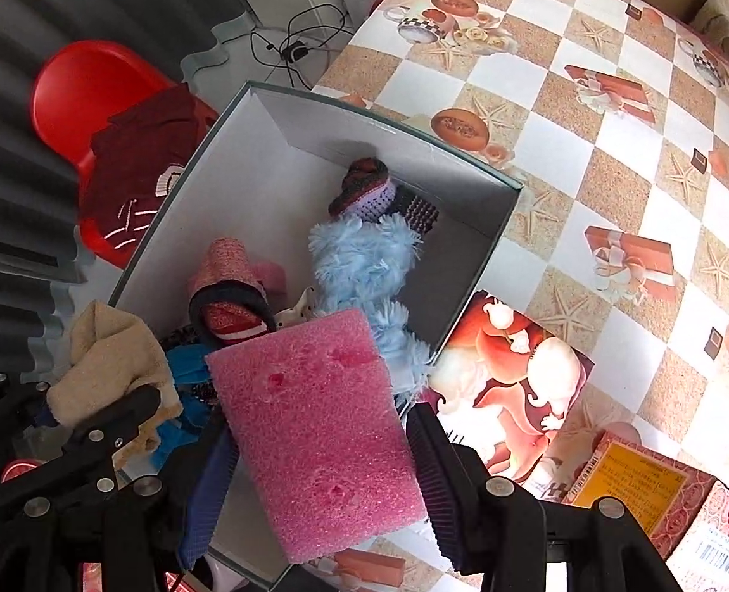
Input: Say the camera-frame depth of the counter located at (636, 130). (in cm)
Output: It's about 28.4 cm away.
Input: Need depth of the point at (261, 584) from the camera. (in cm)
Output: Close to 18.2 cm.
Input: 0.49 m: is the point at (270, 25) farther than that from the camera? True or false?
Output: true
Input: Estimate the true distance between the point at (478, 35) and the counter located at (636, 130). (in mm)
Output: Approximately 183 mm.
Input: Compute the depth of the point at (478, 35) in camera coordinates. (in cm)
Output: 32.5 cm.
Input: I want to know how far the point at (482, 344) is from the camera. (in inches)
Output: Close to 8.7 in.
